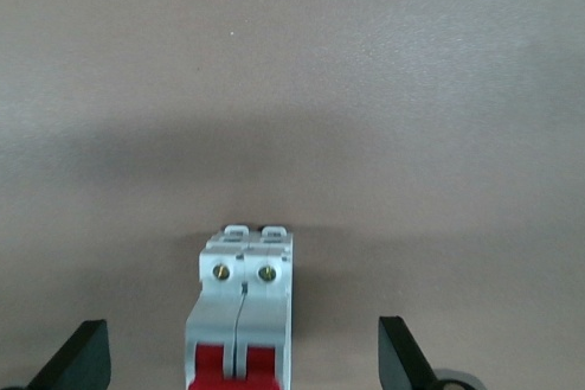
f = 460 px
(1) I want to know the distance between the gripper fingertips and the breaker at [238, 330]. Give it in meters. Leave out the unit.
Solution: 0.005
